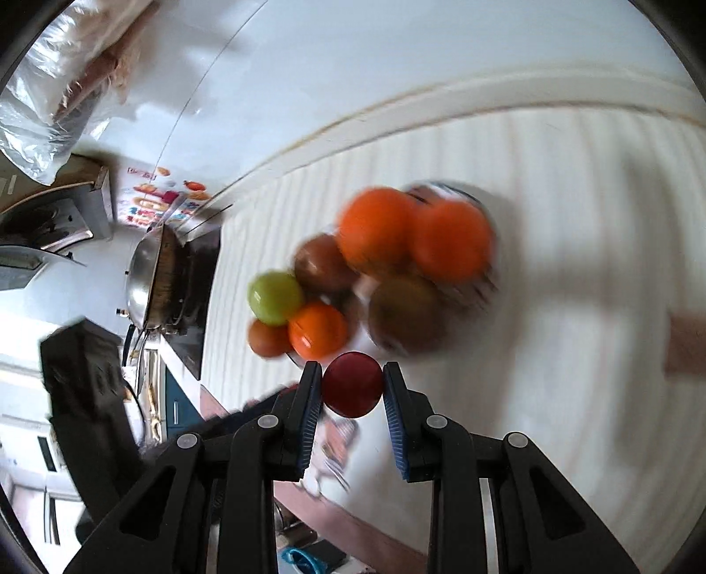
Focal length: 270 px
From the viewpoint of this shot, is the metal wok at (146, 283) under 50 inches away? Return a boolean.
True
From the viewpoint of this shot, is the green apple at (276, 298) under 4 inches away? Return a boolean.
False
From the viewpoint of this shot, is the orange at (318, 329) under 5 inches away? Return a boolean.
False
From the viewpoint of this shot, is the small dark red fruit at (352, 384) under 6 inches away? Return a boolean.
True
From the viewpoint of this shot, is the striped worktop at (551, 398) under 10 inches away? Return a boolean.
True
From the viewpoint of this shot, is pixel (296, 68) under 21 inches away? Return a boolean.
True
